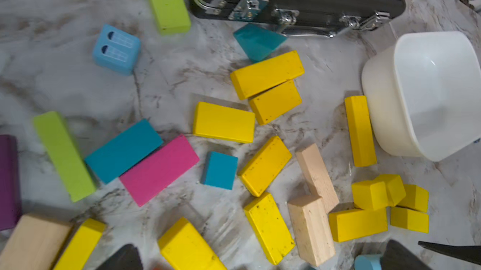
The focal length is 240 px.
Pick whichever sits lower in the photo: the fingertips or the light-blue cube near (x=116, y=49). The fingertips are lower in the photo.
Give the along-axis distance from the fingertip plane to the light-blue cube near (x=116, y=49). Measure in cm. 14.0 centimetres along the approach axis.
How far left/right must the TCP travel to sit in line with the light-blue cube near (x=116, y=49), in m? Estimate: 0.119 metres left.
